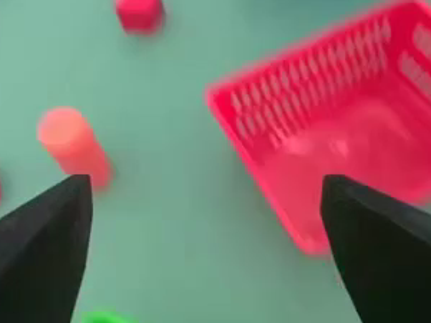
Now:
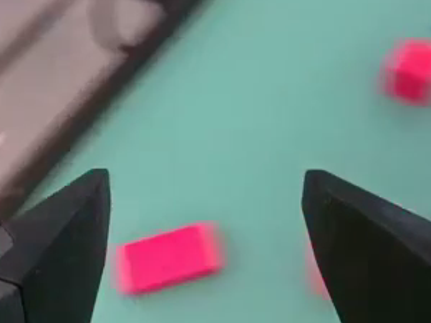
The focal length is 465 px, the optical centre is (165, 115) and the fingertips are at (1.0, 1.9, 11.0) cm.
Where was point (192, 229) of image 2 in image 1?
out of view
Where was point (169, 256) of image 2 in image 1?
out of view
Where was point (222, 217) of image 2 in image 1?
out of view
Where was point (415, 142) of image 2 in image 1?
[146, 63]
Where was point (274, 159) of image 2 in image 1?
[36, 100]
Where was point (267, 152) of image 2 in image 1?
[32, 97]
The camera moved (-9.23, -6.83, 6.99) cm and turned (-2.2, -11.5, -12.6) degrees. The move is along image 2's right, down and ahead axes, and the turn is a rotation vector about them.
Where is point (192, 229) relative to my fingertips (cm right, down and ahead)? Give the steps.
Same point in image 1: out of view, so can't triangulate
Estimated depth ≈ 28.6 cm
Right of the camera = (x - centre x) * depth / focal length = (192 - 165) * 28.6 / 465 = 1.7 cm
Down from the camera = (y - centre y) * depth / focal length = (229 - 115) * 28.6 / 465 = 7.0 cm
Offset = (right, down, depth) - fingertips = (1.7, 7.0, 28.6) - (1.0, 1.9, 11.0) = (0.7, 5.1, 17.6) cm
Between the fingers? no
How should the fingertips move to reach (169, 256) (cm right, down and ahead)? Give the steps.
Same point in image 1: out of view, so can't triangulate
Estimated depth ≈ 28.1 cm
Right of the camera = (x - centre x) * depth / focal length = (169 - 165) * 28.1 / 465 = 0.2 cm
Down from the camera = (y - centre y) * depth / focal length = (256 - 115) * 28.1 / 465 = 8.5 cm
Offset = (right, down, depth) - fingertips = (0.2, 8.5, 28.1) - (1.0, 1.9, 11.0) = (-0.8, 6.6, 17.1) cm
Between the fingers? no
